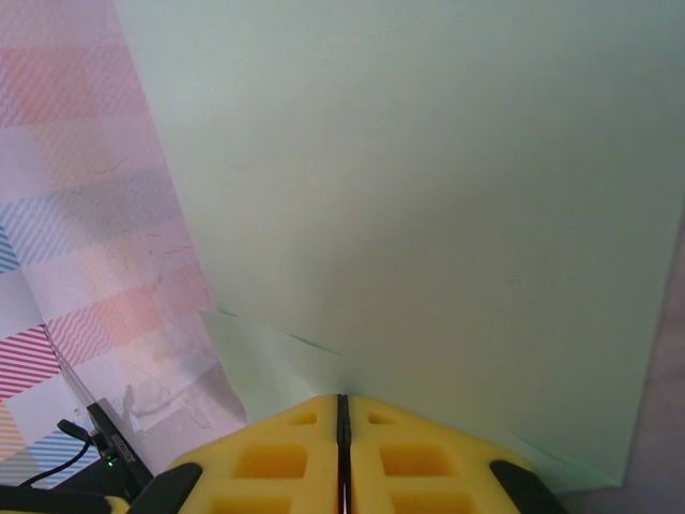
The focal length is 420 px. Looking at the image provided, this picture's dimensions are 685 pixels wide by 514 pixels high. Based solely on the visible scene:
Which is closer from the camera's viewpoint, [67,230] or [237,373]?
[237,373]

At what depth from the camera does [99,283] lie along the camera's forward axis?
0.230 m

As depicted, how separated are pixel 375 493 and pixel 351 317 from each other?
0.111 feet

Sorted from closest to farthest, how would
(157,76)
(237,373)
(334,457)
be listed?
(334,457) → (157,76) → (237,373)

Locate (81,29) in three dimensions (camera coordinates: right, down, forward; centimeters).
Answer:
(-7.7, -6.9, 12.6)

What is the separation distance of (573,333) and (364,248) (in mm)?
34

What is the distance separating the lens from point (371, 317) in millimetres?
79

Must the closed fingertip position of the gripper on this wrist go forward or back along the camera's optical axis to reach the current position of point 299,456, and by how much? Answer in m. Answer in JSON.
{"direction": "back", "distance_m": 0.023}

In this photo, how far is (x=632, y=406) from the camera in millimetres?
50

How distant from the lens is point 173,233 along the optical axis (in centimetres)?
13.1

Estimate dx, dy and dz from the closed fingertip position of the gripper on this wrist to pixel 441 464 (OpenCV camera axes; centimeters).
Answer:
(1.5, -0.2, -2.5)

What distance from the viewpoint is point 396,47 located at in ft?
0.182

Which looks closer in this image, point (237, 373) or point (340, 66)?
point (340, 66)

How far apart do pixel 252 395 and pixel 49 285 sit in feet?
1.136

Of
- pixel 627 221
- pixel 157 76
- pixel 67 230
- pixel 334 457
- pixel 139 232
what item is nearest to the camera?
pixel 627 221

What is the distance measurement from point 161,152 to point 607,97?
0.108m

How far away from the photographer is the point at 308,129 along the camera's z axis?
7.2 cm

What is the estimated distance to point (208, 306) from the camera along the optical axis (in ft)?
0.433

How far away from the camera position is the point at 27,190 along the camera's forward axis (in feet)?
0.945

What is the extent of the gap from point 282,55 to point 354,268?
3.9cm

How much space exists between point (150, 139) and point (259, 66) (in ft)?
0.192

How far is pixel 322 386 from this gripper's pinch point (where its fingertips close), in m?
0.010

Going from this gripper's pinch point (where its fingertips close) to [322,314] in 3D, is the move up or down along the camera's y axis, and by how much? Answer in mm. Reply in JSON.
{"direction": "up", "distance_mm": 23}

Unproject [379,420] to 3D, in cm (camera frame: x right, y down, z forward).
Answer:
(0.8, 3.1, 7.9)

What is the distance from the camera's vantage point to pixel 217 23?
80mm

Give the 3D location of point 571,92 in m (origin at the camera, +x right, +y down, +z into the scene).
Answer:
(0.024, -0.017, 0.043)

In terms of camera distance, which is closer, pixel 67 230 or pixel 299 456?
pixel 299 456
